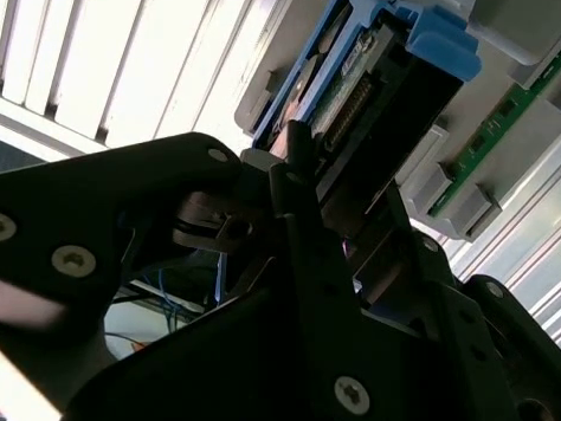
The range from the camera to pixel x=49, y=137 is 369 millimetres.
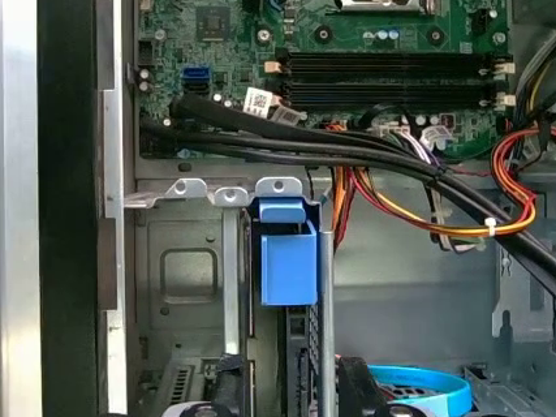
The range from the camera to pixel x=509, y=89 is 328 millimetres.
